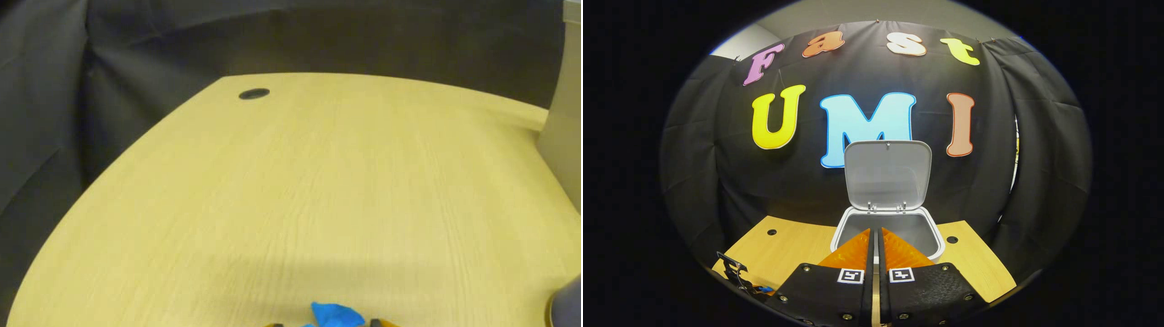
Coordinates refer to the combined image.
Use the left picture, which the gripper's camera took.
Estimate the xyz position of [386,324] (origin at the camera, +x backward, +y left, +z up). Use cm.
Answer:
(-11.3, -4.9, -9.5)

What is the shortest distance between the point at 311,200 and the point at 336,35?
448 millimetres

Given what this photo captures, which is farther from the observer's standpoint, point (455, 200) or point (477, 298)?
point (455, 200)

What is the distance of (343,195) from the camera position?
238mm

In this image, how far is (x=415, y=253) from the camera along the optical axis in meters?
0.17

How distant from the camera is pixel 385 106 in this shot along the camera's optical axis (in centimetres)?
40.0

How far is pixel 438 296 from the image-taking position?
0.14 m

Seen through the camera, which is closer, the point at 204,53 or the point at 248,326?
the point at 248,326

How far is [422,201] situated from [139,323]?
26.3 centimetres

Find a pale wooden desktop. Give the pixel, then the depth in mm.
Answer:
[324, 188], 247 mm

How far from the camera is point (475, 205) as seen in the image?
8.24 inches

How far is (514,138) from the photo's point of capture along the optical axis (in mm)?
318

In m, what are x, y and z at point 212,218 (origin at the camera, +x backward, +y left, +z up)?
(-0.230, 0.070, -0.052)

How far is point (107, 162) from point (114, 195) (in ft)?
2.22

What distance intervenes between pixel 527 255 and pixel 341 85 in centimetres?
44.0

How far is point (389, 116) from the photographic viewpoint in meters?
0.36

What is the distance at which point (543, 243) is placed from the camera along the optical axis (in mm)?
157

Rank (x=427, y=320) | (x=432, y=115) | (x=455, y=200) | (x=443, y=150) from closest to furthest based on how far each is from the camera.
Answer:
(x=427, y=320), (x=455, y=200), (x=443, y=150), (x=432, y=115)
